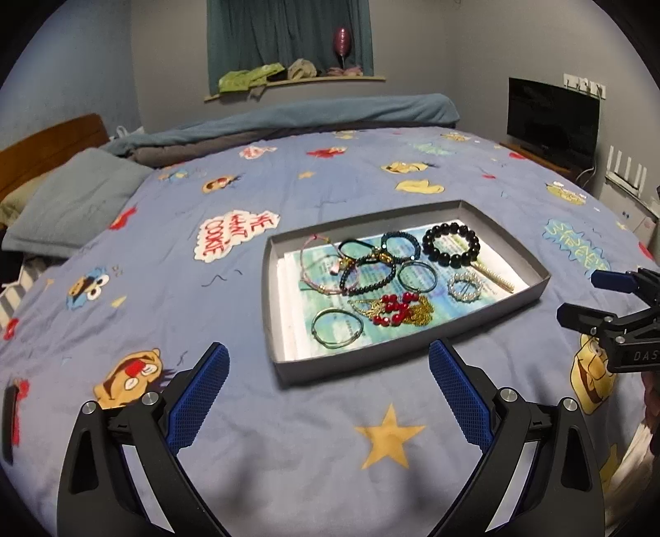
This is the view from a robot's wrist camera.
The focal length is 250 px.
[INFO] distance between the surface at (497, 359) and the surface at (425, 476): 0.117 m.
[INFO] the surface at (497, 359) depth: 0.179 m.
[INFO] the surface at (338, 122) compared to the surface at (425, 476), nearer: The surface at (425, 476).
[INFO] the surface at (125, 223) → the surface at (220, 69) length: 2.007 m.
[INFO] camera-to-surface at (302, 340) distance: 0.226 m.
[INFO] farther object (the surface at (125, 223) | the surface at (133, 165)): The surface at (133, 165).
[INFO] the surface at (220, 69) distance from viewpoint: 1.529 m.
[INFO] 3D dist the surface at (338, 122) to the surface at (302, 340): 1.093 m.
